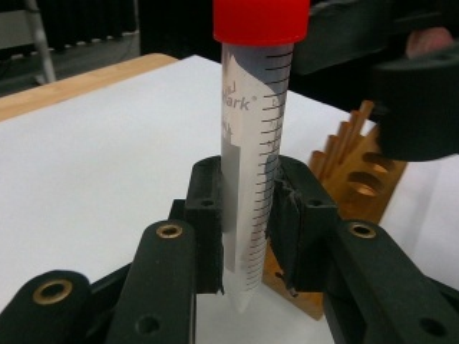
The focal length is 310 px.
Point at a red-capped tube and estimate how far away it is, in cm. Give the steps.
Pixel: (261, 23)
Opposite edges: (214, 22), (307, 22)
Apparent span = 307 - 214 = 93 px
Real span ≈ 1.9 cm
Depth = focal length * real span / apparent span = 310 * 1.9 / 93 = 6.3 cm
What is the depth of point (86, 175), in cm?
29.8
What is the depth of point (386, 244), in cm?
6.5
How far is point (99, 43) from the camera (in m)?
2.26
